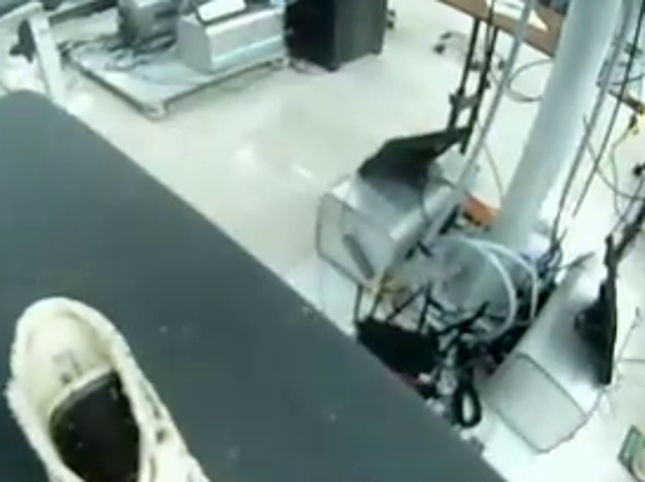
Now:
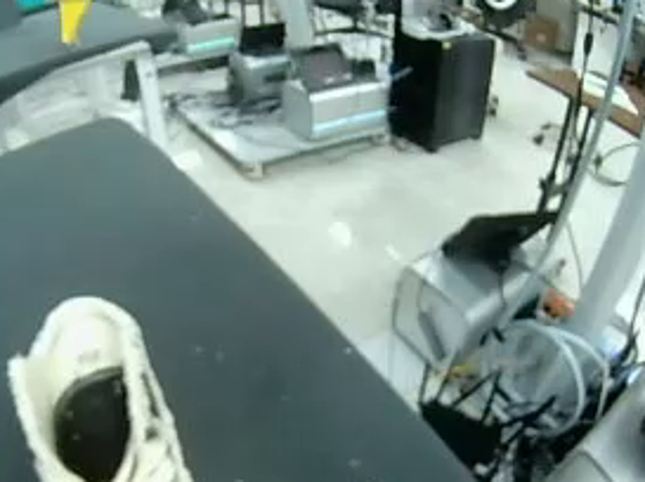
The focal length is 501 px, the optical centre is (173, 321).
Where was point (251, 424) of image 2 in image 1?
[231, 395]
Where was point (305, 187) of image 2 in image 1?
[210, 120]
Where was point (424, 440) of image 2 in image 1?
[389, 386]
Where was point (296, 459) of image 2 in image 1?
[279, 422]
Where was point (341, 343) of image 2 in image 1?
[298, 303]
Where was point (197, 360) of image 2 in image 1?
[166, 340]
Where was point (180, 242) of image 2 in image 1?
[121, 219]
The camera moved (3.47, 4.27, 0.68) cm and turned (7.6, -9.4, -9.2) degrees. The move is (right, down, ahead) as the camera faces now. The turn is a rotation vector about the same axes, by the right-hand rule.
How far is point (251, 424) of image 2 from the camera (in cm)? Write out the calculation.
Match in image 1: (231, 395)
Lens distortion: small
Corrected for the turn = (231, 395) rotated by (-7.6, 9.4, 9.2) degrees = (300, 484)
Parallax in y = 484 - 424 = 60 px
Pixels from centre = 484 - 321 = 163 px
Depth = (focal length · move down - pixels from centre · move ahead) / parallax = (501 · 4.27 - 163 · 0.68) / 60 = (2139.27 - 110.84) / 60 = 2028.43 / 60 = 33.8 cm
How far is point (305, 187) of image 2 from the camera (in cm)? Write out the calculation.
Match in image 1: (210, 120)
Lens distortion: too large to triangulate
Depth by eye ≈ 185.4 cm
